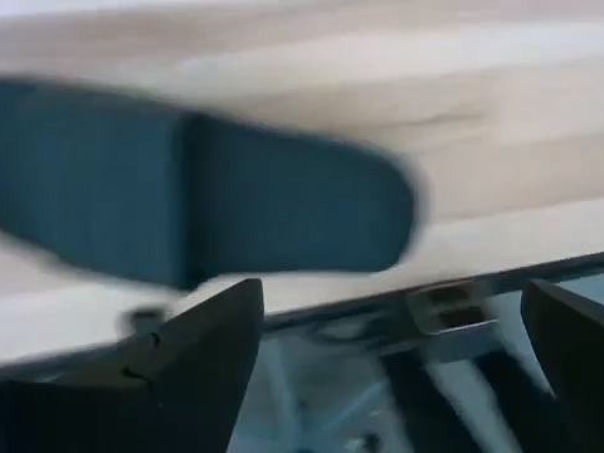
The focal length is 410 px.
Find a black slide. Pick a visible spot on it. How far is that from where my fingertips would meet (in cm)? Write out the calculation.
Where the fingertips would meet: at (399, 301), depth ≈ 11.0 cm
Black slide: at (173, 195), depth ≈ 18.1 cm
Forward = object depth − fingertip depth = 18.1 − 11.0 = 7.1 cm
Right of the fingertips ≈ -9.4 cm
Down from the fingertips ≈ -3.4 cm
Straight-line distance = √(forward² + right² + down²) = √(7.1² + (-9.4)² + (-3.4)²) = 12.3 cm
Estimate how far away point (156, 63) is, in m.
0.209
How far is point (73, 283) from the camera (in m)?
0.244
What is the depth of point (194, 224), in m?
0.200
